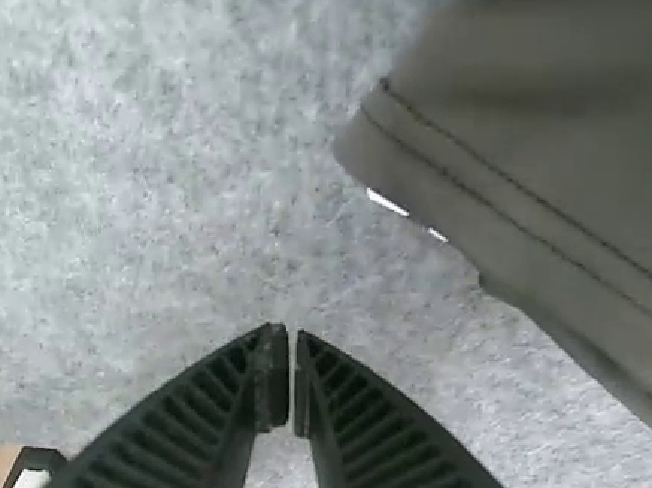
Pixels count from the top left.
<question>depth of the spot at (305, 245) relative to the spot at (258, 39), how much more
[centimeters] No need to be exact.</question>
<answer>3 cm.</answer>
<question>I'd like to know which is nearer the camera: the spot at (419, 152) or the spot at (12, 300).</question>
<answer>The spot at (419, 152).</answer>
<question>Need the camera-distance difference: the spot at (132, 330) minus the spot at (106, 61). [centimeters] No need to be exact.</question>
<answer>5 cm.</answer>
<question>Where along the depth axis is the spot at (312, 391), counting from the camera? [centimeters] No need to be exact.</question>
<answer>12 cm.</answer>
